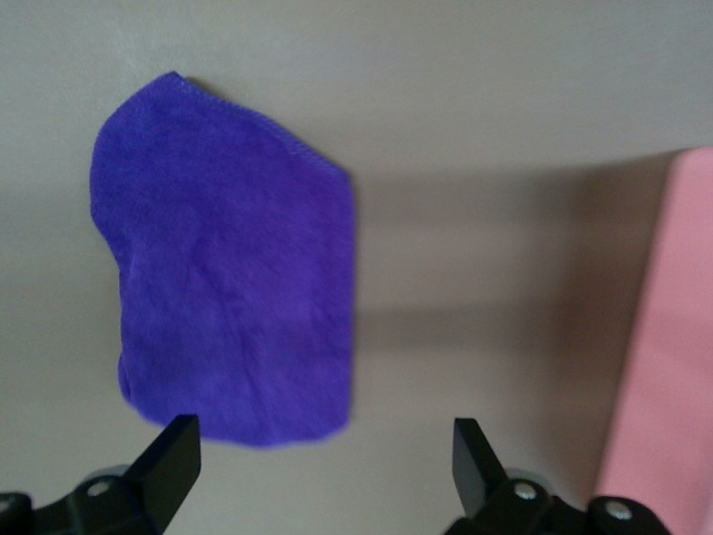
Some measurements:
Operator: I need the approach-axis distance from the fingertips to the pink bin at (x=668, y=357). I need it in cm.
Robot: Estimated 12.9cm.
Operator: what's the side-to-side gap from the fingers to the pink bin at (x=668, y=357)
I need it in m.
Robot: Roughly 0.227m right.
